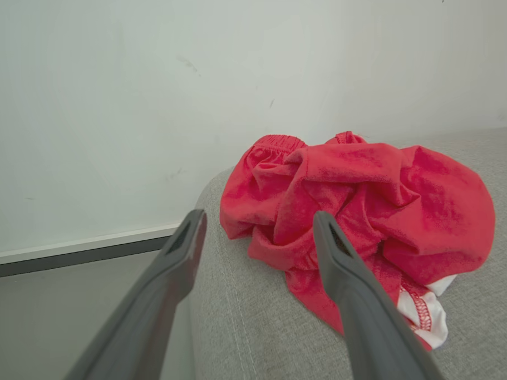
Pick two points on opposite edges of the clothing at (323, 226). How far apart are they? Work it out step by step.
True size ≈ 17.1 cm
Endpoints: (221, 205), (484, 261)
Size in pixels = √((484 − 221)² + (261 − 205)²) = 269 px
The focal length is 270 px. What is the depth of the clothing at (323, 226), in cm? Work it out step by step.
Depth = focal length × true size / size in pixels = 270 × 17.1 / 269 = 17.2 cm
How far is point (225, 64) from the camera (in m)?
0.501
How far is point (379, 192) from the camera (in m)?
0.168
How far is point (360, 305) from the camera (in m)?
0.070
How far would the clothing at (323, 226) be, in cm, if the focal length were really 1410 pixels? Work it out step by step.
Depth = focal length × true size / size in pixels = 1410 × 17.1 / 269 = 89.6 cm
